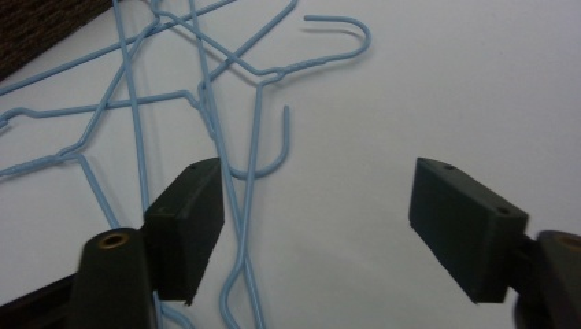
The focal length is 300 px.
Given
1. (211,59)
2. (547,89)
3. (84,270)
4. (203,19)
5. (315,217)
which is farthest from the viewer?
(203,19)

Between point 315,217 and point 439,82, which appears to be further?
point 439,82

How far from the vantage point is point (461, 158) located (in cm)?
18.4

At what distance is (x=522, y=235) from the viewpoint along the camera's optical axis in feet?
0.219

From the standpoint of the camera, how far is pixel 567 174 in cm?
17.2

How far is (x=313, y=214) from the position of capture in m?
0.176

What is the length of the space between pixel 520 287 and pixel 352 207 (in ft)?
0.363

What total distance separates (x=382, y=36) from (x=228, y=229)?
0.652ft

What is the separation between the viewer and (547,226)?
0.520 feet

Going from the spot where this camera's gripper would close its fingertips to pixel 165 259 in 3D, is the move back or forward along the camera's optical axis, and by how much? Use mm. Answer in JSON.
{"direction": "back", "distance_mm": 45}

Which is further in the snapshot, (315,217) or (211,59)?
(211,59)

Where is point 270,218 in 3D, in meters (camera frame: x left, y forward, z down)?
(0.011, 0.178, 0.033)

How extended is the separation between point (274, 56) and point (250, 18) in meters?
0.062

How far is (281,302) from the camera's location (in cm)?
15.5

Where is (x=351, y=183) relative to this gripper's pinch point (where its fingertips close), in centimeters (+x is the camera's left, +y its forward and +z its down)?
(-2.9, 7.2, 0.5)

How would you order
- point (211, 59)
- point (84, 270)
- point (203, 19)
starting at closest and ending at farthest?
point (84, 270)
point (211, 59)
point (203, 19)

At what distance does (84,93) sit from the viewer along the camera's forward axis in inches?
9.86

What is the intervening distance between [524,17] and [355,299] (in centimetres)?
26.4

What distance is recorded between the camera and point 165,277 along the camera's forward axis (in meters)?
0.069

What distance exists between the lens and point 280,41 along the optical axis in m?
0.258

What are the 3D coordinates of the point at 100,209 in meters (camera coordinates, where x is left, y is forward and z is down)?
(0.124, 0.194, 0.030)

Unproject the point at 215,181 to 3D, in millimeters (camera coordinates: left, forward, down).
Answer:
(22, 90, 5)

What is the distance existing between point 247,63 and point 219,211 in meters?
0.184

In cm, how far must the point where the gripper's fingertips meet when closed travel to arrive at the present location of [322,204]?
7.0

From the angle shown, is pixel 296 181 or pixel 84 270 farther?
pixel 296 181

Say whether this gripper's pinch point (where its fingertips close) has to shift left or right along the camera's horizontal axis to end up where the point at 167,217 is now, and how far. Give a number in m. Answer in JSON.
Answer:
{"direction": "left", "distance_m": 0.036}

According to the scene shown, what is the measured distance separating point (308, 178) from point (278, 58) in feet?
0.380
